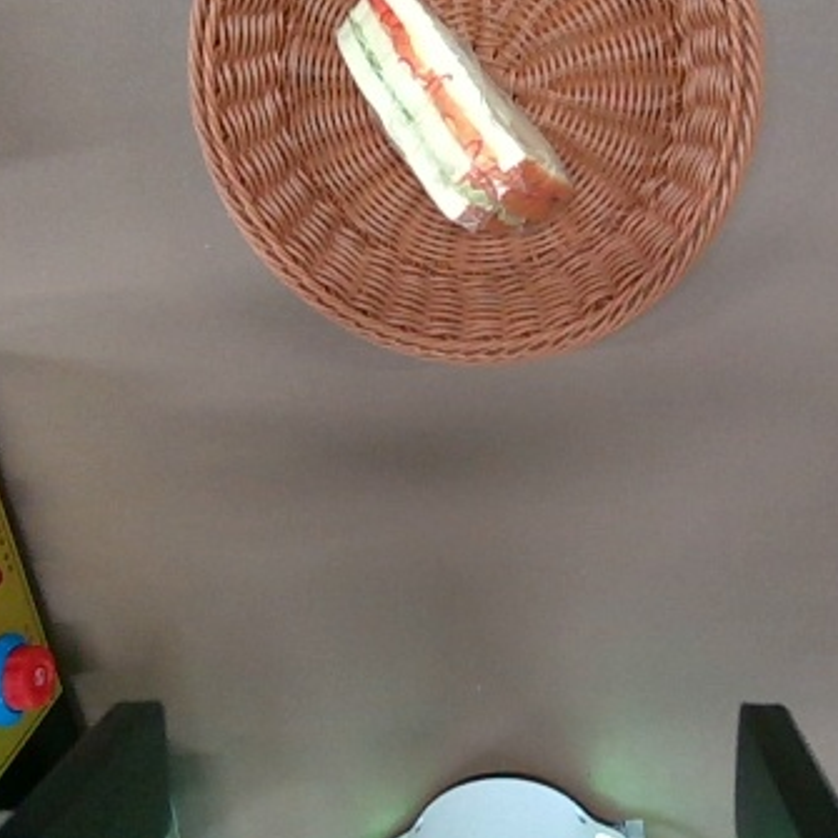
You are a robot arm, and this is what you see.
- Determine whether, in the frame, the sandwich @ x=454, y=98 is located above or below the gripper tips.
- Above.
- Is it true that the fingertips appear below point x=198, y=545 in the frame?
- Yes.
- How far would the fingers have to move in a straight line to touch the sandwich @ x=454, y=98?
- Roughly 13.8 inches.
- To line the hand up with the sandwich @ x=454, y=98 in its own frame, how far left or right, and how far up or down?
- Left 0.9 inches, then up 5.8 inches.
